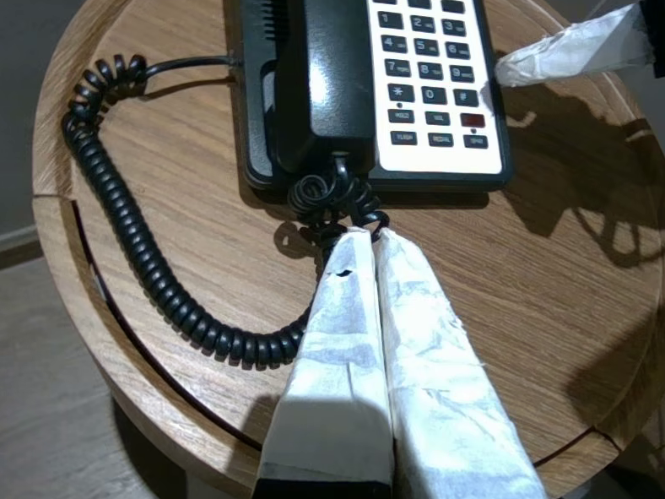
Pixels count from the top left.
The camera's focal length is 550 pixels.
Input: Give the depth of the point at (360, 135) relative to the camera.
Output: It's about 24.3 cm away.
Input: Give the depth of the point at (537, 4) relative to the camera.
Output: It's about 41.5 cm away.
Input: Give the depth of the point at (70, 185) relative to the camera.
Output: It's about 27.1 cm away.
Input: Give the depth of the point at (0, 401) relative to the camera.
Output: It's about 74.3 cm away.
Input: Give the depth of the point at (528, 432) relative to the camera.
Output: It's about 28.9 cm away.
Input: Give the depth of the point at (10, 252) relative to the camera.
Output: It's about 78.9 cm away.
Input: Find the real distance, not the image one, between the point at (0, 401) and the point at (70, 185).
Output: Roughly 62.7 cm.
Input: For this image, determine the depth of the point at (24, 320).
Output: Its depth is about 79.0 cm.
